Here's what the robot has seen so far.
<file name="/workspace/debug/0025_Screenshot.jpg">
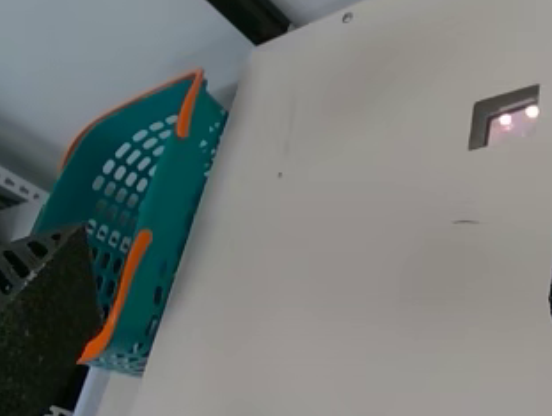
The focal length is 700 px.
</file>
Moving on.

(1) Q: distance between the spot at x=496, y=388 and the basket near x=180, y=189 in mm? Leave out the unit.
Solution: 467
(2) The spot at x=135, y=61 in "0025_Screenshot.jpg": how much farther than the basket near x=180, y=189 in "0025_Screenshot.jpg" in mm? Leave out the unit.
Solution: 296
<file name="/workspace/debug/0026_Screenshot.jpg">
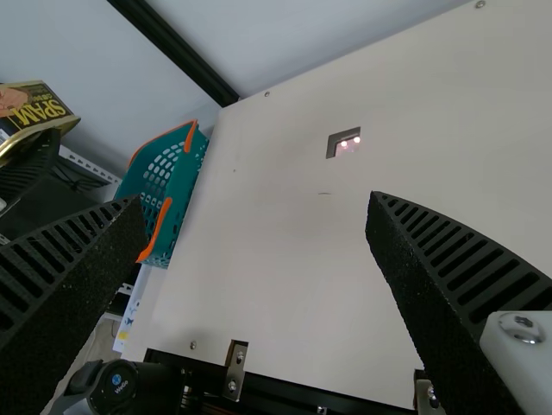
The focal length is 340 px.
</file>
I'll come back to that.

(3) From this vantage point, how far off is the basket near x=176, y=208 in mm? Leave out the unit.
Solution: 762
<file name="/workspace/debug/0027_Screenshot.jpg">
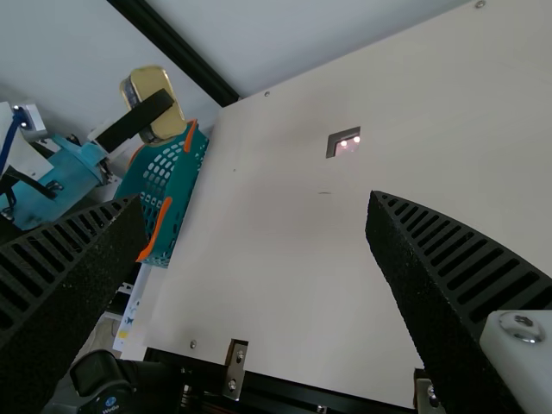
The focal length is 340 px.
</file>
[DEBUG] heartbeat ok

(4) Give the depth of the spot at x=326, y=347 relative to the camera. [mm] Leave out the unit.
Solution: 437
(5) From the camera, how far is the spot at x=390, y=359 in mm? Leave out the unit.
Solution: 385
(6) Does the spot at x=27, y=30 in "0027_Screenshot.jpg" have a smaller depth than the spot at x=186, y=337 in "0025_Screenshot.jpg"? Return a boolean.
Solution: false
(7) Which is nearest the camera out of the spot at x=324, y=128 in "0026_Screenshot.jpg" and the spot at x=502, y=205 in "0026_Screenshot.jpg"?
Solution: spot at x=502, y=205 in "0026_Screenshot.jpg"
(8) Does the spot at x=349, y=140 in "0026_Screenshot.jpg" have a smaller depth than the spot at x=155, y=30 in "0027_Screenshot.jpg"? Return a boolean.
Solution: true
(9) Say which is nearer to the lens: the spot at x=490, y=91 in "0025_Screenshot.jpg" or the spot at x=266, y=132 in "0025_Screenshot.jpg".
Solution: spot at x=490, y=91 in "0025_Screenshot.jpg"
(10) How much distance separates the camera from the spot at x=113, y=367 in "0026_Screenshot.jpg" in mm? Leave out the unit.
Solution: 475
